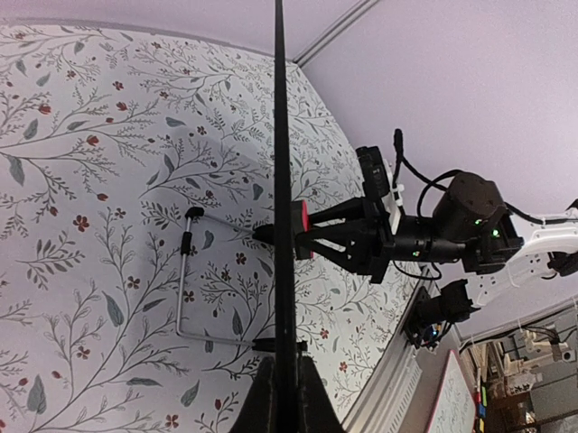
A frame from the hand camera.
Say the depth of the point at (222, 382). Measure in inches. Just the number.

11

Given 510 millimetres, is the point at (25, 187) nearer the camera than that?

yep

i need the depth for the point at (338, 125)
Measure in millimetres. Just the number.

834

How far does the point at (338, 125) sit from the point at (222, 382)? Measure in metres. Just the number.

0.72

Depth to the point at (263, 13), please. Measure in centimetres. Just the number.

61

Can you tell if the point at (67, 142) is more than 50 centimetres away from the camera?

nope

